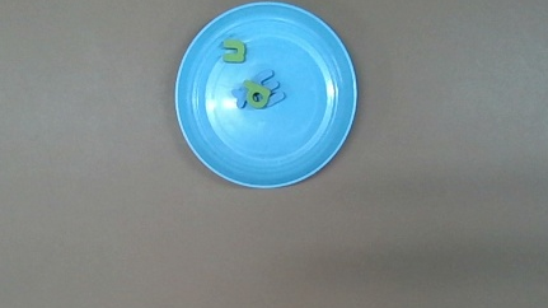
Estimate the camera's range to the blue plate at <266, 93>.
about 21.5 in
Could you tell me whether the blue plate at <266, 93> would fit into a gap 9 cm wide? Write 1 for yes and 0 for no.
0
